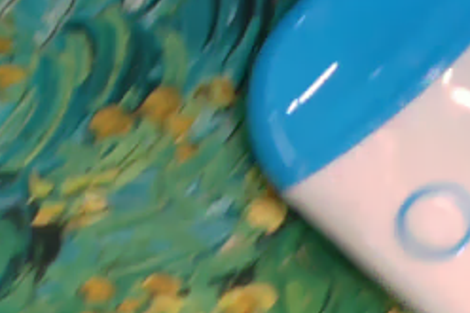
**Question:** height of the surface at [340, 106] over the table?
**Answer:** Around 2.2 centimeters

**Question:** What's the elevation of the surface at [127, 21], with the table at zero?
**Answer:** Around 0.0 centimeters

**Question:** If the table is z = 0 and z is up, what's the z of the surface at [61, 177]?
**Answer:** Around 0.0 centimeters

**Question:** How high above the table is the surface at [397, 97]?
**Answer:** Around 2.4 centimeters

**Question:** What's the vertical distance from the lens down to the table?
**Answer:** Around 32.9 centimeters

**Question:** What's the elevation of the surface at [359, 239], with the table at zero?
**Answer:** Around 2.1 centimeters

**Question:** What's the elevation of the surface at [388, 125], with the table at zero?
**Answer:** Around 2.4 centimeters

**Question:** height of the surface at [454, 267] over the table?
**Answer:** Around 2.5 centimeters

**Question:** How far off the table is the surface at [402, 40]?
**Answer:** Around 2.3 centimeters

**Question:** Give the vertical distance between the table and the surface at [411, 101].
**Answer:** Around 2.4 centimeters

